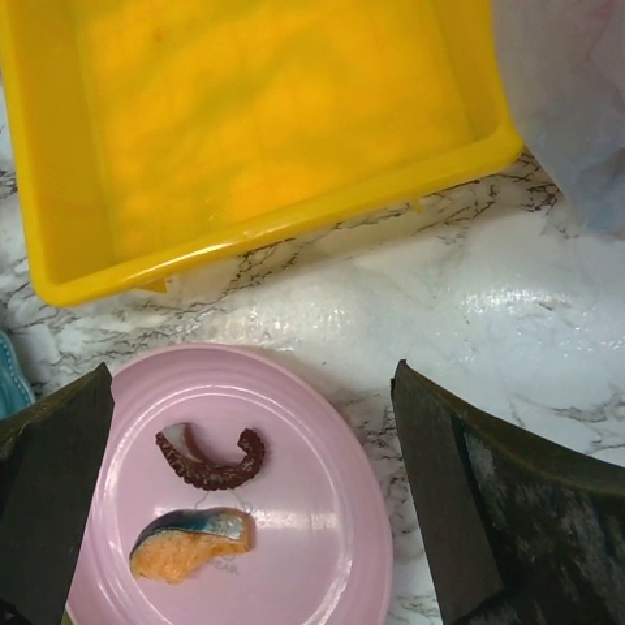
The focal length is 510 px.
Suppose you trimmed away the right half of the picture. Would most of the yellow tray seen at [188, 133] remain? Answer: yes
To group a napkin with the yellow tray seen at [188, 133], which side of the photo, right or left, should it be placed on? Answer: left
